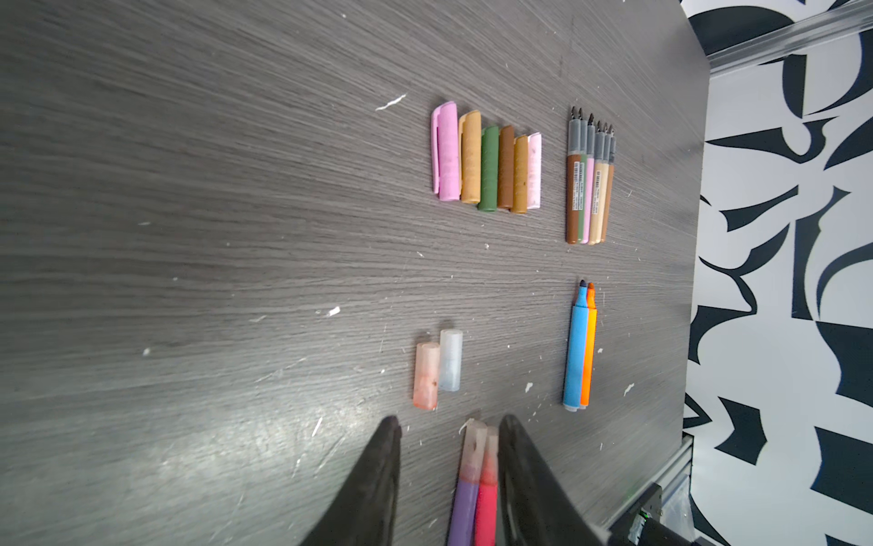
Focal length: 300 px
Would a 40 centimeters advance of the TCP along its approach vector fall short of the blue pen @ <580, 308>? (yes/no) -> no
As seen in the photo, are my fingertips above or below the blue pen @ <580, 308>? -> below
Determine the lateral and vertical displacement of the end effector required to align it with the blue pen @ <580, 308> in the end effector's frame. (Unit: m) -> right 0.138, then down 0.091
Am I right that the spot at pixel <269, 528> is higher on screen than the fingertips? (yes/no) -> no
